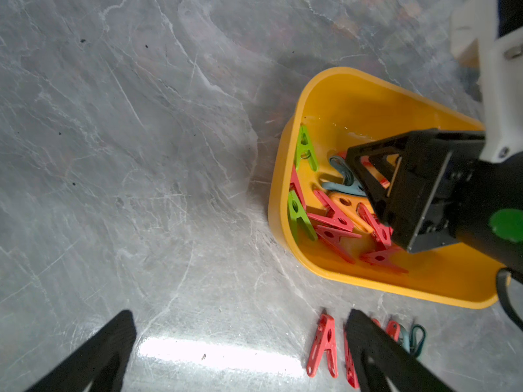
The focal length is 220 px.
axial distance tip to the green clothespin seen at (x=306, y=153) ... 17.1 centimeters
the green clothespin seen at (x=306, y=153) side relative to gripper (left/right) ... Right
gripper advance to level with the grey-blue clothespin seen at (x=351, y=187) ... 15.6 centimeters
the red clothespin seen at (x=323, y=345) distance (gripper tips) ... 17.1 centimeters
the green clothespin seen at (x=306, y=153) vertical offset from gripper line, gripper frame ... Up by 2.0 centimeters
